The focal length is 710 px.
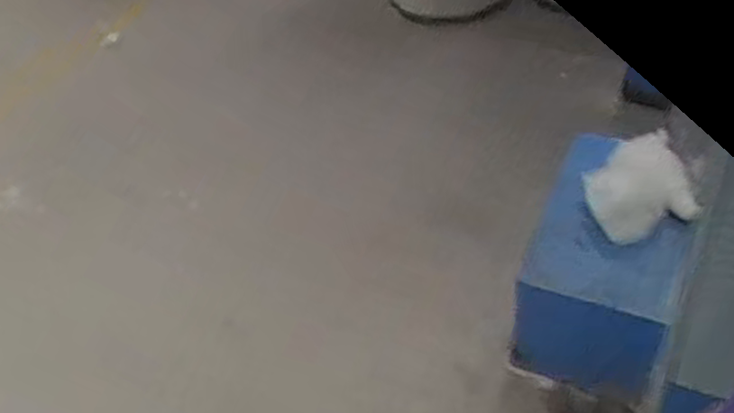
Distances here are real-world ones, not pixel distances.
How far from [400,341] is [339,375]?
209 millimetres

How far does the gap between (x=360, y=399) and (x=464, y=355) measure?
287mm

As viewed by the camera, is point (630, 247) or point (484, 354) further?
point (484, 354)

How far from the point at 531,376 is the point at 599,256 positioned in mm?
333

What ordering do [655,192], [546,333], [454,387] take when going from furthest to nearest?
1. [454,387]
2. [546,333]
3. [655,192]

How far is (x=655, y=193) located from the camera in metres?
1.419

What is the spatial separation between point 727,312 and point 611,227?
29.3 centimetres

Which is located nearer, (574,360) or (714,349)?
(714,349)

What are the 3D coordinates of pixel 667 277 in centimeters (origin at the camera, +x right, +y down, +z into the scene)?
(61.3, 14.4, 145.2)

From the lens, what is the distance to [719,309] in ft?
3.883

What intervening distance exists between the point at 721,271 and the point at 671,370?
0.211 meters

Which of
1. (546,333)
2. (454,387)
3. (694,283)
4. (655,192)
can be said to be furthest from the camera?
(454,387)

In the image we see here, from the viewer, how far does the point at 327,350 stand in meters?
1.862

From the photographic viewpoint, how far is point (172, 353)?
1883 mm

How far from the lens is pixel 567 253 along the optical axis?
1.609 meters

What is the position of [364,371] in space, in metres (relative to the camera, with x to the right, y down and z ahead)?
(-0.006, 0.422, 1.816)

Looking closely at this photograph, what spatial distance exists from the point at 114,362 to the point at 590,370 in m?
1.063

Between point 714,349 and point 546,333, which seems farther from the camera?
point 546,333

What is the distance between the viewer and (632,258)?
1.490 m

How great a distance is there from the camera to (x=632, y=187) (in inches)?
55.79

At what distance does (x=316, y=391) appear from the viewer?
1824mm

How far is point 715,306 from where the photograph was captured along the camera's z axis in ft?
3.868

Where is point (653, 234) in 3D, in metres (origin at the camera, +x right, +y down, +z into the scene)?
(0.583, 0.058, 1.452)
